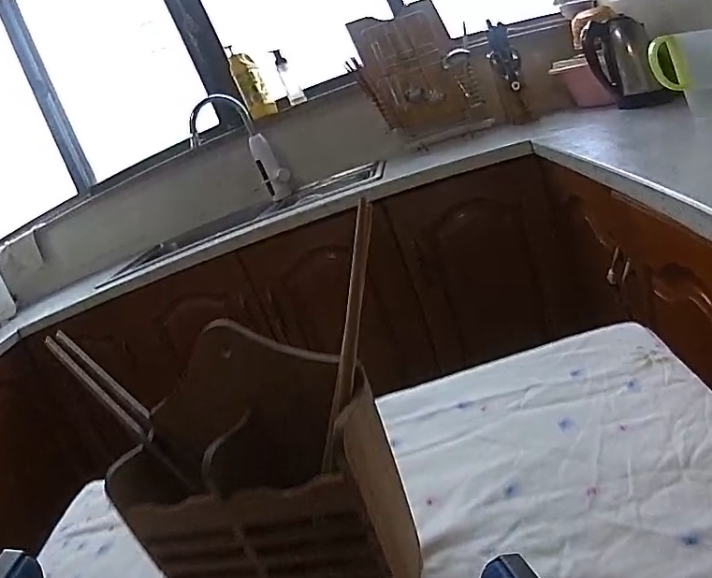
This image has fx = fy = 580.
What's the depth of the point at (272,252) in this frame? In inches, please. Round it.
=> 52in.
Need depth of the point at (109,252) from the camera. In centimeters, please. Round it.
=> 194cm.
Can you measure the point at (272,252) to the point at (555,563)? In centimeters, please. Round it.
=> 109cm.
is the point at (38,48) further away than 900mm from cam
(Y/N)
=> Y.
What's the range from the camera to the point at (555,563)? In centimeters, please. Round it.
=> 30cm.
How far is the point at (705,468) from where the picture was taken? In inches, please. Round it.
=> 12in.
